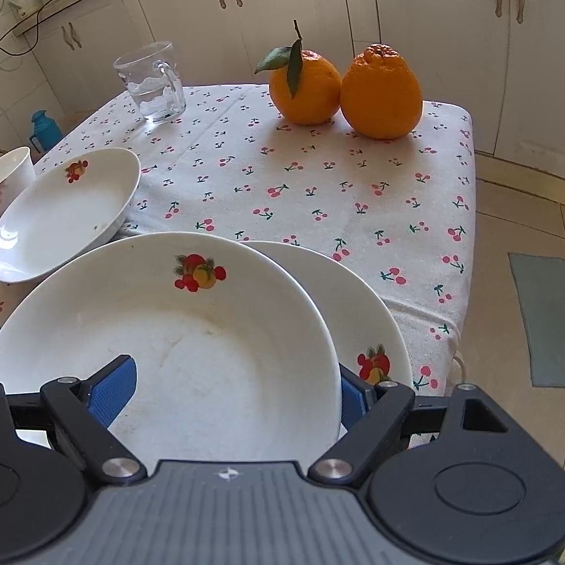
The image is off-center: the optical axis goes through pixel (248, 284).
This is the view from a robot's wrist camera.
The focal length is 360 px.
Input: position of the fruit motif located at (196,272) wrt camera, x right, y up, z forward, units cm?
Output: [-1.6, 0.4, 17.4]
